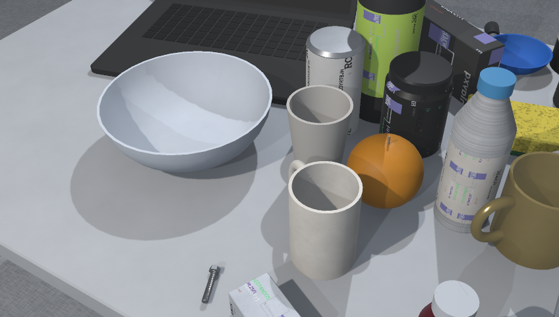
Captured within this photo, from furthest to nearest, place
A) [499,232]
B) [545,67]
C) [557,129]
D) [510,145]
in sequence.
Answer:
1. [545,67]
2. [557,129]
3. [499,232]
4. [510,145]

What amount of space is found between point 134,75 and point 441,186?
390 mm

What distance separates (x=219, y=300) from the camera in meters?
0.531

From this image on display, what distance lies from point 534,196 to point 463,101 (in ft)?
0.632

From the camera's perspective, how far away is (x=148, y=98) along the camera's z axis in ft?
2.367

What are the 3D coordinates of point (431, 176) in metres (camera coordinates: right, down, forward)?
(0.172, 0.020, 0.646)

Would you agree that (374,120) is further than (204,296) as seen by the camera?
Yes

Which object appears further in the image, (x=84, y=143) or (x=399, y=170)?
(x=84, y=143)

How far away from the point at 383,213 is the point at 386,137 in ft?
0.270

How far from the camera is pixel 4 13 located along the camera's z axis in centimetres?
242.3

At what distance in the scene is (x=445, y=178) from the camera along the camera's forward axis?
0.560m

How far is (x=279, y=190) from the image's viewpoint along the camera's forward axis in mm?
635

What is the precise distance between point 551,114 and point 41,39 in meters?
0.740

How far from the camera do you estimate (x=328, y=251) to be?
515mm

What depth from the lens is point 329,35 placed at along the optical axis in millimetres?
643

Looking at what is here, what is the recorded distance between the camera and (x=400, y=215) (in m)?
0.603

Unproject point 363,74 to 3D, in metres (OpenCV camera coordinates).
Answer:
(0.100, -0.100, 0.683)

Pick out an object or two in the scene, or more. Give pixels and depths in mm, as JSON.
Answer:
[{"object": "cup", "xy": [319, 135], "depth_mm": 572}, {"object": "laptop", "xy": [231, 33], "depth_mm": 869}, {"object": "bolt", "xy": [210, 282], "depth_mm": 537}, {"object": "bowl", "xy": [523, 53], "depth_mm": 817}]
